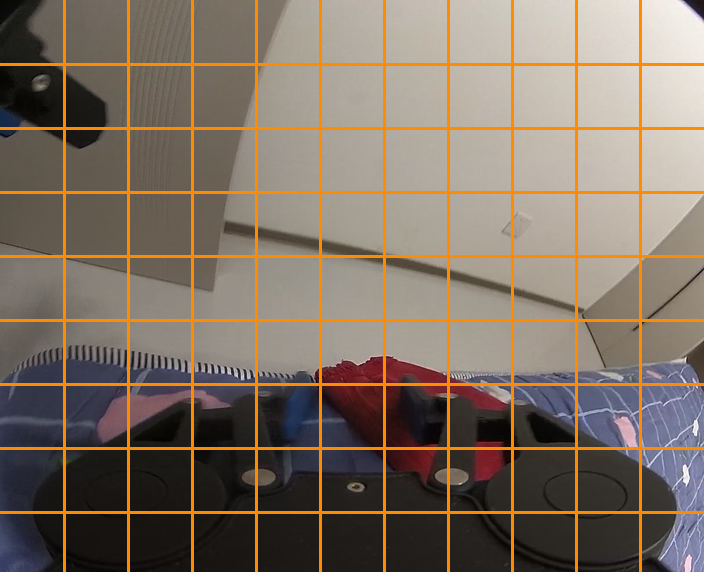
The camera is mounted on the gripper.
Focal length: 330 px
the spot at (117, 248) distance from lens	600 millimeters
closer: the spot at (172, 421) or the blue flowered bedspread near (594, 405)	The spot at (172, 421)
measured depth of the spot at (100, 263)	629 millimeters
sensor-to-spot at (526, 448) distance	62 millimeters
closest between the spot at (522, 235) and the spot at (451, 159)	The spot at (451, 159)
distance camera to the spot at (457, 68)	596 millimeters
